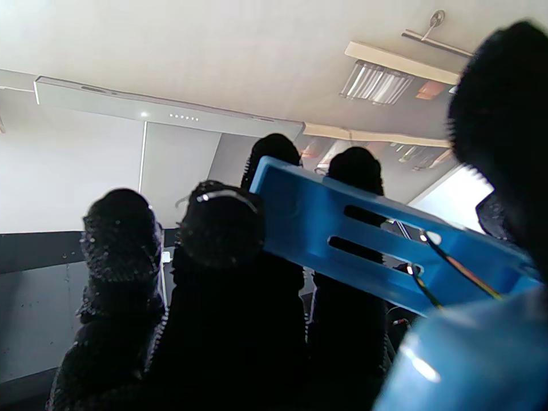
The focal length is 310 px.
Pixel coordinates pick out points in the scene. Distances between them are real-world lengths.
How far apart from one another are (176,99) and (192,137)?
10.4 cm

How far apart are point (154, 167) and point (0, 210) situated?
1.320 ft

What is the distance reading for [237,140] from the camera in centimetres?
73.9

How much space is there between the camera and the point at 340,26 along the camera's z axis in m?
0.591

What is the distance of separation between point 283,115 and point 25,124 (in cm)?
51.8

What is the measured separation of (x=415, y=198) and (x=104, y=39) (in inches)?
44.69

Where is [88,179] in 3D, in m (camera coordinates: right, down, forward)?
(-0.441, -0.062, 0.726)

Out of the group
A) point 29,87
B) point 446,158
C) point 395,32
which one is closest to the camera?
point 29,87

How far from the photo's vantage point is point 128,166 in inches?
28.43

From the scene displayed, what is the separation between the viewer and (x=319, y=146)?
0.837 meters

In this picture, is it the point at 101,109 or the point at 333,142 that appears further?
the point at 333,142

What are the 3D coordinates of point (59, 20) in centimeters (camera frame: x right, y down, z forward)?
(-32.5, -28.1, 45.6)

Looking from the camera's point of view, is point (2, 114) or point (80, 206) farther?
point (80, 206)

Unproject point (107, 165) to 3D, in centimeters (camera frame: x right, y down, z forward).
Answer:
(-38.3, -9.2, 70.2)

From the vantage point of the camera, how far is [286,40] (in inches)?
22.99

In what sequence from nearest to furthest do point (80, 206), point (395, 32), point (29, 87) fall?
point (29, 87) < point (395, 32) < point (80, 206)

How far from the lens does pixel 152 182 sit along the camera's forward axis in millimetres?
787

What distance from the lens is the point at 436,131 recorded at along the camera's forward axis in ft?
3.033

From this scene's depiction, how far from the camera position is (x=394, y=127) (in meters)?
0.860

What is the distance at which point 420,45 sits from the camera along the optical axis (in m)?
0.669

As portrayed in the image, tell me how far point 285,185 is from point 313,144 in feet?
2.447

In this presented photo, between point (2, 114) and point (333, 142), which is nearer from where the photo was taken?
point (2, 114)

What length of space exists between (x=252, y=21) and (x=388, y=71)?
33.3 cm
